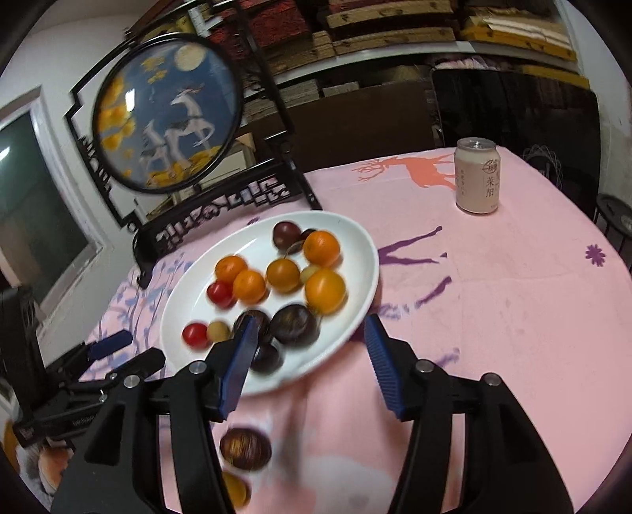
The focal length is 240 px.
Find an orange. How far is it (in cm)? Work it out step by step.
Location: (321, 248)
Edges: (308, 235), (334, 262)
Apparent span = sqrt((334 - 308)**2 + (262 - 235)**2) = 37 px
True span ~ 3.9 cm
Depth = focal length * true span / apparent span = 240 * 3.9 / 37 = 25.3 cm
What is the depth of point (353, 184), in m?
0.426
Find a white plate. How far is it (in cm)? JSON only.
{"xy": [187, 304], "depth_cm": 28.2}
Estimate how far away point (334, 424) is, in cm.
14.6
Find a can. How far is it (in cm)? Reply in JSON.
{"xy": [477, 159], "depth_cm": 22.0}
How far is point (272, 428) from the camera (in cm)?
15.5
